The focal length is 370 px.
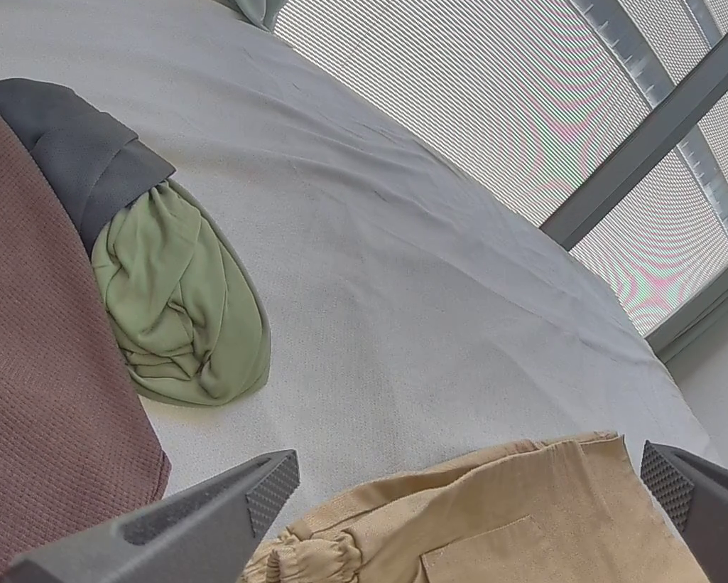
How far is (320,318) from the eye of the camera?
0.30m

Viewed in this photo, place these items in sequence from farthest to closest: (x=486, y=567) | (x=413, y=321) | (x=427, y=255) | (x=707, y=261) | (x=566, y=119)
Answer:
(x=707, y=261) > (x=566, y=119) > (x=427, y=255) > (x=413, y=321) > (x=486, y=567)

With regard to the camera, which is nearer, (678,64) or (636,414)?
(636,414)

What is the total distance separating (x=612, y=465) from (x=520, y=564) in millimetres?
254

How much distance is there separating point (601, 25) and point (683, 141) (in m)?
0.58

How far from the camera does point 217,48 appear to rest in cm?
55.0

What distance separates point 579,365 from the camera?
0.55 metres

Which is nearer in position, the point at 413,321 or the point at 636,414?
the point at 413,321

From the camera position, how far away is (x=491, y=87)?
41.15 inches

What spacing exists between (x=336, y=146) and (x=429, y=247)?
0.22 meters

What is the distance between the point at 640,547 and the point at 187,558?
1.478 ft

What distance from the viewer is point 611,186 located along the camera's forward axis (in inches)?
45.60

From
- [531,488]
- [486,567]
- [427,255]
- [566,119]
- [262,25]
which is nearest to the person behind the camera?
[486,567]

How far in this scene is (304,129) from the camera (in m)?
0.53

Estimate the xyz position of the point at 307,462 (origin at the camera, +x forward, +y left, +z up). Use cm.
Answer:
(20.9, 3.6, -9.9)

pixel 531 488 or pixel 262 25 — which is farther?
pixel 262 25

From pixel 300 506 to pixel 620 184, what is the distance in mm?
1464

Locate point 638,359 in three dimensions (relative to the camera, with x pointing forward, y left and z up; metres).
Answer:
(0.834, -0.756, -0.207)

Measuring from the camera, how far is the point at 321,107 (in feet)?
2.22

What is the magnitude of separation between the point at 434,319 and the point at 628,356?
735 mm

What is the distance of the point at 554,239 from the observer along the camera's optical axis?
133.7 centimetres

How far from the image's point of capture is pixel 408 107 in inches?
43.32

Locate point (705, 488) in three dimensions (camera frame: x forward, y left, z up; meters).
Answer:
(0.049, -0.067, -0.044)
